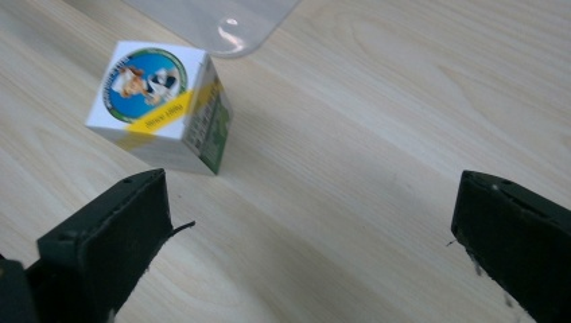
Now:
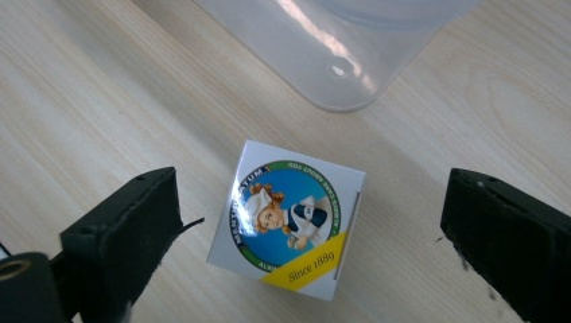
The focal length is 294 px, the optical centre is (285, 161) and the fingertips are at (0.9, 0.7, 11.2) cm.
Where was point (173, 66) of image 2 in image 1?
[96, 43]
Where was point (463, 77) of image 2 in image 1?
[330, 21]
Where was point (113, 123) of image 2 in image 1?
[45, 89]
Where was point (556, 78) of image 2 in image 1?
[402, 14]
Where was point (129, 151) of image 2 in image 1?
[65, 113]
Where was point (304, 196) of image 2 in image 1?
[157, 68]
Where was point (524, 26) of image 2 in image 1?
out of view
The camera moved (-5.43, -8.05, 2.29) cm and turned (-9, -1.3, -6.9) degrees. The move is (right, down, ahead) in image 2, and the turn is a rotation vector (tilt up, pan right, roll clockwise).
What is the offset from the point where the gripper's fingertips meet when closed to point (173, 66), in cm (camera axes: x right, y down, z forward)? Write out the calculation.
In image 1: (96, 43)
Lens distortion: small
Without the rotation = (96, 43) rotated by (9, 1.3, 6.9) degrees = (109, -36)
Shift in y = -36 - 66 = -102 px
Pixels from centre = -36 - 161 = -197 px
Depth = (focal length × move down - pixels from centre × move ahead) / shift = (294 × (-8.05) - (-197) × 2.29) / (-102) = (-2366.7 - (-451.13)) / (-102) = -1915.57 / (-102) = 18.8 cm
Right of the camera = (x - centre x) × depth / focal length = (173 - 285) × 18.8 / 294 = -7.2 cm
Down from the camera = (y - centre y) × depth / focal length = (66 - 161) × 18.8 / 294 = -6.1 cm
From the fingertips = (right, down, depth) - fingertips = (-7.2, -6.1, 18.8) - (0.9, 0.7, 11.2) = (-8.1, -6.8, 7.6) cm
Between the fingers? no
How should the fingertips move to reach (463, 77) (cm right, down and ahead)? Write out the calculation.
In image 1: (330, 21)
Lens distortion: small
Without the rotation = (330, 21) rotated by (9, 1.3, 6.9) degrees = (362, -34)
Shift in y = -34 - 77 = -111 px
Pixels from centre = -34 - 161 = -195 px
Depth = (focal length × move down - pixels from centre × move ahead) / shift = (294 × (-8.05) - (-195) × 2.29) / (-111) = (-2366.7 - (-446.55)) / (-111) = -1920.15 / (-111) = 17.3 cm
Right of the camera = (x - centre x) × depth / focal length = (463 - 285) × 17.3 / 294 = 10.5 cm
Down from the camera = (y - centre y) × depth / focal length = (77 - 161) × 17.3 / 294 = -4.9 cm
From the fingertips = (right, down, depth) - fingertips = (10.5, -4.9, 17.3) - (0.9, 0.7, 11.2) = (9.6, -5.6, 6.1) cm
Between the fingers? no
